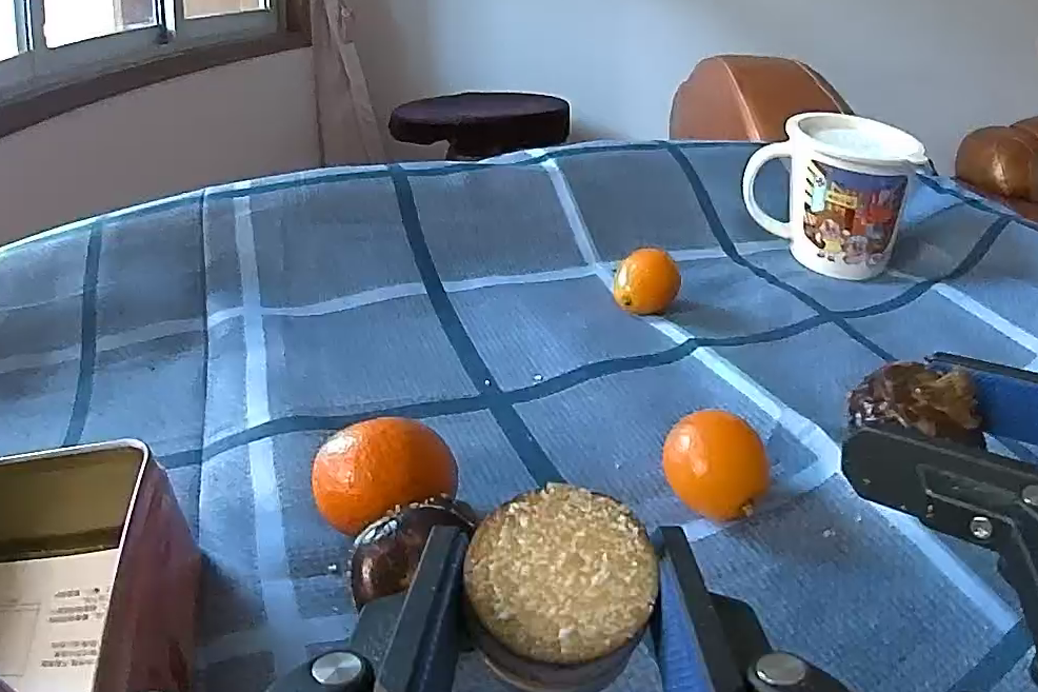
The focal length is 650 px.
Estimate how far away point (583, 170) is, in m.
0.43
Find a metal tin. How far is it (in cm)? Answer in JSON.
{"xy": [79, 499], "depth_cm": 17.8}
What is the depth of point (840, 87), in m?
2.17
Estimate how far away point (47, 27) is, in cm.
98.1
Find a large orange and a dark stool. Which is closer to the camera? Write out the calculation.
Large orange: at (377, 467), depth ≈ 19.0 cm
Dark stool: at (482, 124), depth ≈ 195.4 cm
Compare the depths: 19.0 < 195.4
Answer: large orange
